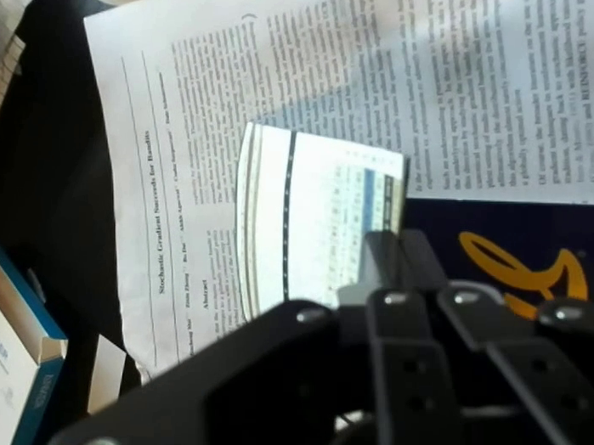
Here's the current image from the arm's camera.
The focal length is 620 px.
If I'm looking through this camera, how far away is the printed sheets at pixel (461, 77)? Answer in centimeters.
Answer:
about 23.8 cm
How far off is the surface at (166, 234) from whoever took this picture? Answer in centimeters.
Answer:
about 34.2 cm
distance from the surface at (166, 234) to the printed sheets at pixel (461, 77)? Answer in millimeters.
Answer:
about 182 mm
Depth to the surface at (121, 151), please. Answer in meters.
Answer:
about 0.356 m
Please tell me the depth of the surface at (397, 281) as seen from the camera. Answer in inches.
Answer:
about 5.5 in
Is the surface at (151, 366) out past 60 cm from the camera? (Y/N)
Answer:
N
